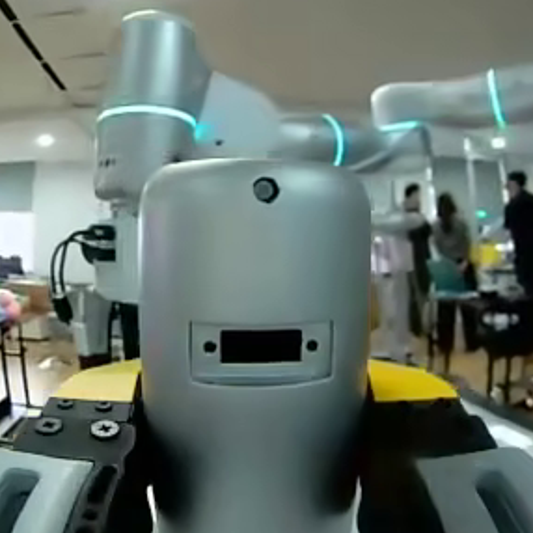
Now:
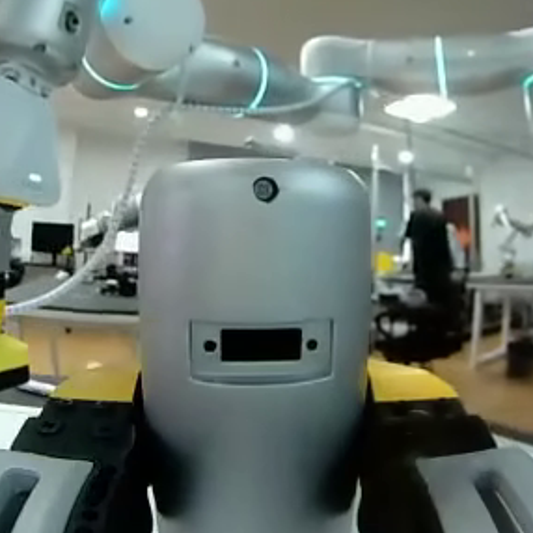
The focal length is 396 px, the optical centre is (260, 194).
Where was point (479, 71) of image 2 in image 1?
[532, 98]
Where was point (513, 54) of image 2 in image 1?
out of view
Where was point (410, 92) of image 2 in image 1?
[473, 125]
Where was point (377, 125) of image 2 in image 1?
hidden
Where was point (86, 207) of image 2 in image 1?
hidden
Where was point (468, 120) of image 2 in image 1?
out of view
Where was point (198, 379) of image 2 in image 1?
moved
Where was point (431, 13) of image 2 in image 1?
[496, 0]
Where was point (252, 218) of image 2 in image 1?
moved
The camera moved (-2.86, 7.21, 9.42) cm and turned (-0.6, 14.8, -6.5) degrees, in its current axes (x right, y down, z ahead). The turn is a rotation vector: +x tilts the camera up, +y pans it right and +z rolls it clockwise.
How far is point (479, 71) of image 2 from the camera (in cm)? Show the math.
Match in image 1: (532, 98)
Lens distortion: too large to triangulate
Depth ≈ 51.9 cm
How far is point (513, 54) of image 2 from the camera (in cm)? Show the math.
Match in image 1: out of view, so can't triangulate
Depth ≈ 48.4 cm
